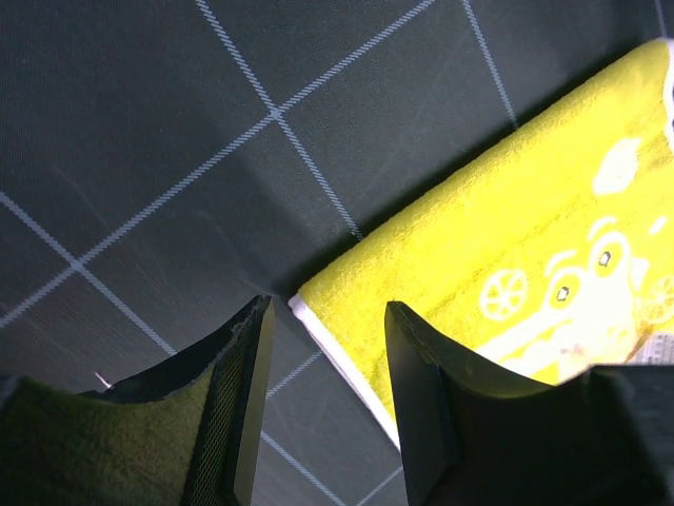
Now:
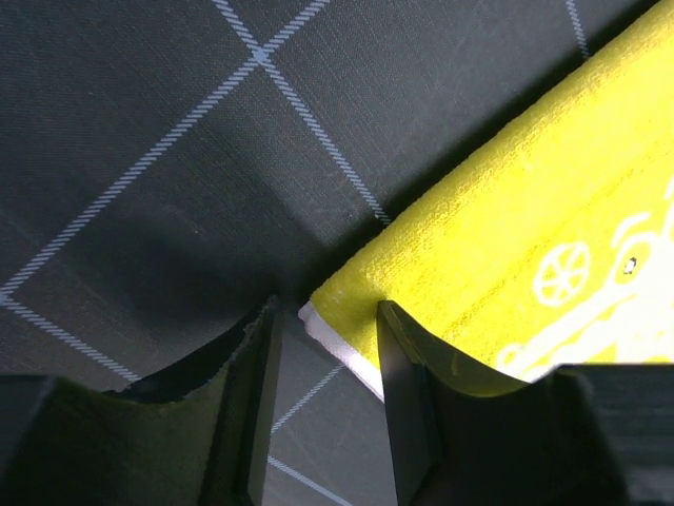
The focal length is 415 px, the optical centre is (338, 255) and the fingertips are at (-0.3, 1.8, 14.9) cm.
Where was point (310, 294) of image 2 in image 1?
[299, 287]
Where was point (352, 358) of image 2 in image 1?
[330, 346]
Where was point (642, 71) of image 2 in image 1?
[556, 141]
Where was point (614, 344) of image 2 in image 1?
[555, 363]
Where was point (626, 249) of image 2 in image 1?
[557, 279]
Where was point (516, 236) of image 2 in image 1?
[461, 258]
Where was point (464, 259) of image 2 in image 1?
[419, 271]
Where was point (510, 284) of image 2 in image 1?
[459, 297]
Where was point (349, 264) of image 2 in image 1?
[329, 266]
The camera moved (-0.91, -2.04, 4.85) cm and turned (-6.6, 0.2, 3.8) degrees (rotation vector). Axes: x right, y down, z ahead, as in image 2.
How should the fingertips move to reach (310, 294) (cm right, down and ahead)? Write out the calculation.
Same point in image 1: (299, 287)
Lens distortion: small
With the camera's turn undone = (299, 287) rotated by (6.6, -0.2, -3.8) degrees = (298, 242)
Shift in y = 242 - 294 = -52 px
Pixels from centre = 242 - 255 = -13 px
Depth = (focal length * move down - pixels from centre * move ahead) / shift = (415 * (-2.04) - (-13) * 4.85) / (-52) = (-846.6 - (-63.05)) / (-52) = -783.55 / (-52) = 15.1 cm
Right of the camera = (x - centre x) * depth / focal length = (310 - 338) * 15.1 / 415 = -1.0 cm
Down from the camera = (y - centre y) * depth / focal length = (294 - 255) * 15.1 / 415 = 1.4 cm
Offset = (right, down, depth) - fingertips = (-1.0, 1.4, 15.1) - (-0.3, 1.8, 14.9) = (-0.7, -0.4, 0.2) cm
Between the fingers? yes
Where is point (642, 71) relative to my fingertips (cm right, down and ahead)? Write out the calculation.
Same point in image 1: (556, 141)
Lens distortion: small
With the camera's turn undone = (556, 141) rotated by (6.6, -0.2, -3.8) degrees = (553, 73)
Shift in x = 553 - 642 = -89 px
Pixels from centre = 553 - 338 = 215 px
Depth = (focal length * move right - pixels from centre * move ahead) / shift = (415 * (-0.91) - 215 * 4.85) / (-89) = (-377.65 - 1042.75) / (-89) = -1420.4 / (-89) = 16.0 cm
Right of the camera: about 11.9 cm
Down from the camera: about -7.2 cm
Offset = (right, down, depth) - fingertips = (11.9, -7.2, 16.0) - (-0.3, 1.8, 14.9) = (12.2, -9.0, 1.1) cm
Between the fingers? no
